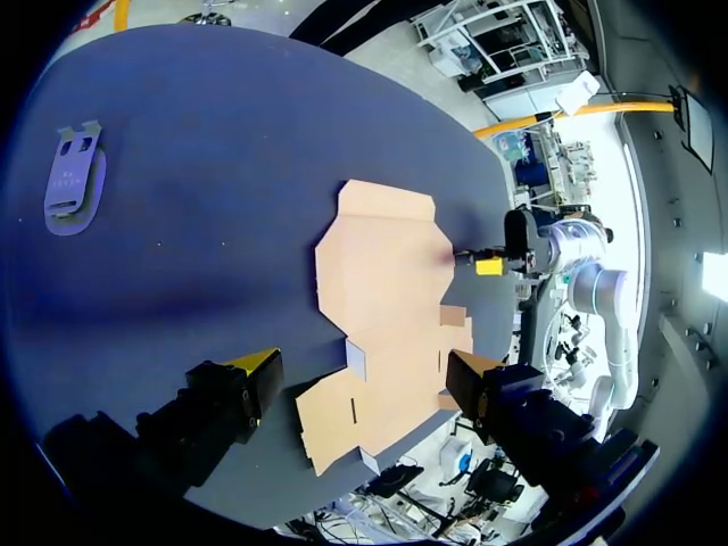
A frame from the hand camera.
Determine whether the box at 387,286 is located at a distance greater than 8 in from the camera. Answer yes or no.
yes
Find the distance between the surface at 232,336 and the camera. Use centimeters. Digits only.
18.5
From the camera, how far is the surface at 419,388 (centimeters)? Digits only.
35.4
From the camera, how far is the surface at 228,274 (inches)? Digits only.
7.3
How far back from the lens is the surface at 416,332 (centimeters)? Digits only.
34.5
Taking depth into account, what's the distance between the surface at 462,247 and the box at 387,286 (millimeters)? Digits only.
219
